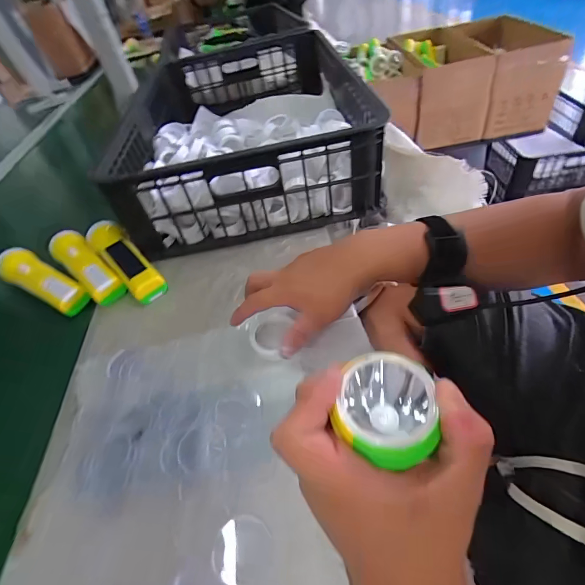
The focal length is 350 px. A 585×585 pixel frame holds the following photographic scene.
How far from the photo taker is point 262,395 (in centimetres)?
34.1

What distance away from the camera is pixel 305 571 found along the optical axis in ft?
0.820

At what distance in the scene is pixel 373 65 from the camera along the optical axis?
1.053m

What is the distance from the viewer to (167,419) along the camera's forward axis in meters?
0.335

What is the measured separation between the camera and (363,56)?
1.079 meters

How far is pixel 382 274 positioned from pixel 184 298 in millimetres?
270

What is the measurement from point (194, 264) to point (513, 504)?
1.542 ft

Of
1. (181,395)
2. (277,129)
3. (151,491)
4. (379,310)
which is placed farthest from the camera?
(277,129)

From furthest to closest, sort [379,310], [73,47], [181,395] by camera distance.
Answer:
[73,47] → [379,310] → [181,395]

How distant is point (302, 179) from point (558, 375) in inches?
15.36

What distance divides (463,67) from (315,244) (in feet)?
2.532

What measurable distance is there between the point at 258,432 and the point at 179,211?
0.315 m

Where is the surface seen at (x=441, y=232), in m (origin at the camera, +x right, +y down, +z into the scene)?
(0.139, -0.056, 0.323)

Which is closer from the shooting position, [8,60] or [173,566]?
[173,566]

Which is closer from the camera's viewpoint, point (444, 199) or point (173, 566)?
point (173, 566)

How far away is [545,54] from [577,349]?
3.004ft

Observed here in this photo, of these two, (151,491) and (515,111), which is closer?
(151,491)

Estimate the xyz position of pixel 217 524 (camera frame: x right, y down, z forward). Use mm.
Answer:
(-59, 181, 271)

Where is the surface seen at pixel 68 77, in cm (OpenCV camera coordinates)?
(-93.0, -89.2, 143.9)

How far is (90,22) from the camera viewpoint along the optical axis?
0.607 m

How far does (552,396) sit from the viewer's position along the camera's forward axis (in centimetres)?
38.8

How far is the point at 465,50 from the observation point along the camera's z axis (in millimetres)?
1160

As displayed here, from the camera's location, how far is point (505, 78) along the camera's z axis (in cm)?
92.9
